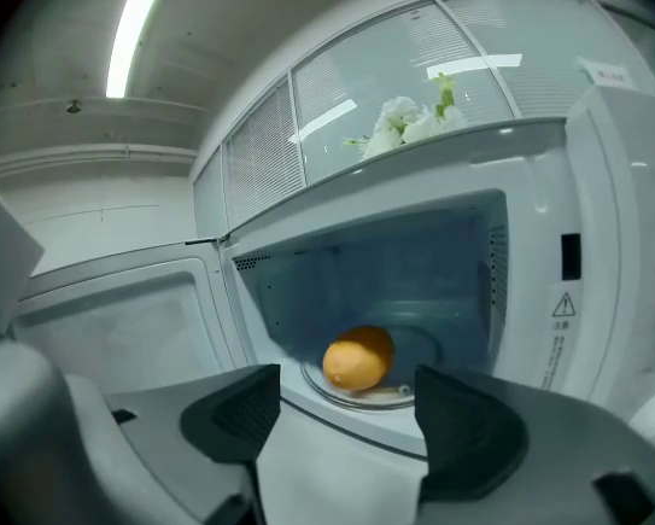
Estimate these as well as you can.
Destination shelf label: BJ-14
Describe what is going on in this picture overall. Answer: A gripper with two dark-padded fingers is in front of an open white microwave that has a round orange fruit inside it. White flowers with some green leaves can be seen above the microwave, in front of glass panels and blinds. A bright strip light hangs from the ceiling at the upper left.
How far is the orange located at (x=357, y=359) from where the picture was taken? Answer: 15.6cm
I need the actual distance from the orange located at (x=357, y=359) to the spot at pixel (x=187, y=235), not the on-screen one. Answer: 297.0cm
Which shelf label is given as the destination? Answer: BJ-14
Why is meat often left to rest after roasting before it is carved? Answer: Resting helps the meat hold on to more of its juices when it is cut.
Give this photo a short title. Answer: Gripper at an Open Microwave
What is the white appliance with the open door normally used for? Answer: Heating food
